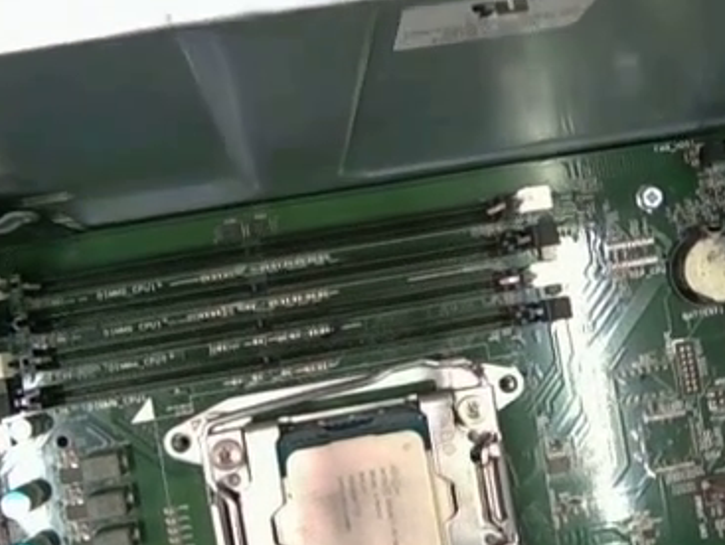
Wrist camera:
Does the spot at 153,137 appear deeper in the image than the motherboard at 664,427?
no
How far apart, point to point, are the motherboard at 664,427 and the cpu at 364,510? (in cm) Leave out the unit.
9.3
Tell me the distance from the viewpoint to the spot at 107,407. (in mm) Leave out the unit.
219
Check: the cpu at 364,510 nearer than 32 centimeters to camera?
yes
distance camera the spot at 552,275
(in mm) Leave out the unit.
217
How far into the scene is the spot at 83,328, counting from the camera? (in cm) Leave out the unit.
21.9
